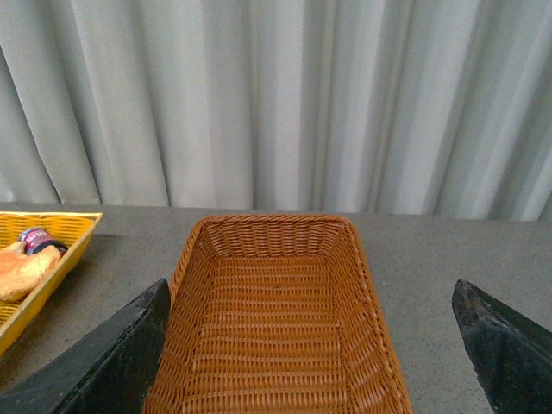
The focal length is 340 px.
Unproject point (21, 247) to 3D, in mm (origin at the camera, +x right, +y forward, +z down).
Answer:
(-377, 503, 55)

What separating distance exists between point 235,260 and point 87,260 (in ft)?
0.804

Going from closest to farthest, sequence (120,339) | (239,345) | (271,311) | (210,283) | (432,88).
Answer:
(120,339) → (239,345) → (271,311) → (210,283) → (432,88)

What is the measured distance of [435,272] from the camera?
53.4 cm

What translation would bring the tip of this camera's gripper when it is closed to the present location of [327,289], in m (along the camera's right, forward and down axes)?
(0.064, 0.382, 0.088)

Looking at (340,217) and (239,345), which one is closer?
(239,345)

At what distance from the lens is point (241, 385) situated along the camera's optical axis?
0.355 meters

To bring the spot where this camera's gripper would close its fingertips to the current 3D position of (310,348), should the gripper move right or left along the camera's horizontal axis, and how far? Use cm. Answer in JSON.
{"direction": "right", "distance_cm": 3.1}

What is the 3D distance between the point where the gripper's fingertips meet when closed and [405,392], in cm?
25.5

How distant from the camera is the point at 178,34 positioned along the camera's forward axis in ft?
1.760

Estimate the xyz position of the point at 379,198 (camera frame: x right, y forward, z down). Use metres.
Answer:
(0.217, 0.725, -0.026)

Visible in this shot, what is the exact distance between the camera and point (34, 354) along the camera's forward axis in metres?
0.397

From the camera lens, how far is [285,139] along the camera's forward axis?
2.063 ft

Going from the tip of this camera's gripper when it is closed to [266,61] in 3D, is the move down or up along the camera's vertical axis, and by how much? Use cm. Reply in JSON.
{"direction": "up", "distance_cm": 27.3}

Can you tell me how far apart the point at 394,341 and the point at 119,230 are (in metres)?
0.501

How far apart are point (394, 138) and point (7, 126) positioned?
71.4 centimetres

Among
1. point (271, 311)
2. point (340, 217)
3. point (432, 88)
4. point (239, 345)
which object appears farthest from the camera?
point (432, 88)

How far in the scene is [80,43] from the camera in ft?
1.734

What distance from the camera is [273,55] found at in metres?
0.563

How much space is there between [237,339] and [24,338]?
0.866ft

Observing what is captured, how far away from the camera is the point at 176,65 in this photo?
0.567 metres

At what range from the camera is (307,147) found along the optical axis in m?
0.644

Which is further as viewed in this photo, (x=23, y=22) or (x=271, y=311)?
(x=23, y=22)

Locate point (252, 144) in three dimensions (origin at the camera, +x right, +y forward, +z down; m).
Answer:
(-0.045, 0.648, -0.125)

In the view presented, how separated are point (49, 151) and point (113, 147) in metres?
0.124

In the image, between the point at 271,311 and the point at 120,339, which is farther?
the point at 271,311

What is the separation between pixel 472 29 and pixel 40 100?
0.707 metres
